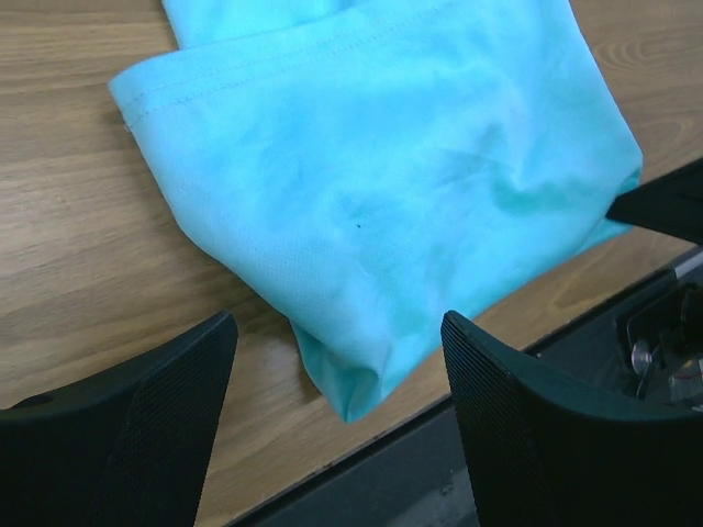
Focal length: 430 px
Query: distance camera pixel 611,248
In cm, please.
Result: roughly 34.5 cm
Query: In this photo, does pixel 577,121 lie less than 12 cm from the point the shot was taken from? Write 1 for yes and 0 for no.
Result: 0
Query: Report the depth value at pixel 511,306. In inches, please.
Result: roughly 11.2 in
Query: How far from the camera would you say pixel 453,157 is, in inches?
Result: roughly 8.5 in
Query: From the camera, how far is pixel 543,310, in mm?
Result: roughly 301 mm
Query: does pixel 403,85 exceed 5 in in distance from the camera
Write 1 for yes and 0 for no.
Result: 1
